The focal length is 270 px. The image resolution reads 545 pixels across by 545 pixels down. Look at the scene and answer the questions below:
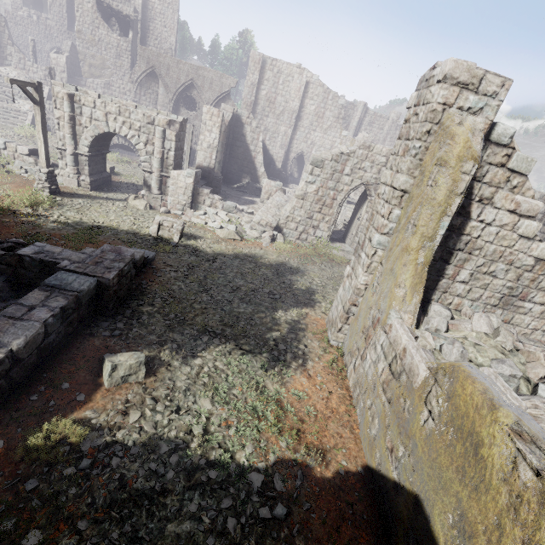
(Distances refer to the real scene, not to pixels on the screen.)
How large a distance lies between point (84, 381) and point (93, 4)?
4689 cm

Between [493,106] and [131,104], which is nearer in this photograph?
[493,106]

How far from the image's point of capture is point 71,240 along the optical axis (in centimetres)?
1026

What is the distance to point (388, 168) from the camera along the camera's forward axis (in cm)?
716

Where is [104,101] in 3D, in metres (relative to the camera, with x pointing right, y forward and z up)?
(-8.50, 13.77, 8.63)

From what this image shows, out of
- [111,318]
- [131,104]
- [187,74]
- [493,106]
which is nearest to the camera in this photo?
[493,106]

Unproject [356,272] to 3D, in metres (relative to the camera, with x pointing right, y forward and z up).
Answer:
(2.39, 7.76, -0.01)

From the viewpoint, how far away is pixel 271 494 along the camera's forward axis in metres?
4.29

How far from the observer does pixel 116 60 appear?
116 ft

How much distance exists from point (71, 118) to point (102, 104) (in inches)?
70.1

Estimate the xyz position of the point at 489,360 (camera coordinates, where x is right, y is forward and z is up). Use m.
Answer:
(4.55, 5.72, -1.85)

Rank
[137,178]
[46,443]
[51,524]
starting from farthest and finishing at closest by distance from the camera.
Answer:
[137,178]
[46,443]
[51,524]

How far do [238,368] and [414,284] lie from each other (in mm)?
4445

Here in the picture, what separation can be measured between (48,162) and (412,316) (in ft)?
54.8

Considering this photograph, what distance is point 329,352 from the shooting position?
788cm

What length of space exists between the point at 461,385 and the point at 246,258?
10042 millimetres

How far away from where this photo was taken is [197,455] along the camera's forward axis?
462 centimetres

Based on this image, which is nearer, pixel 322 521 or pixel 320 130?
pixel 322 521

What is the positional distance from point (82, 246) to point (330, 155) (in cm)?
1234

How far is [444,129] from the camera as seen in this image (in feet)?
18.5

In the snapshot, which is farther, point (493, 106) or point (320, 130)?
point (320, 130)

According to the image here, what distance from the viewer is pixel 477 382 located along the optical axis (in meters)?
3.37

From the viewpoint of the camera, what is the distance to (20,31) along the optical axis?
3566 centimetres
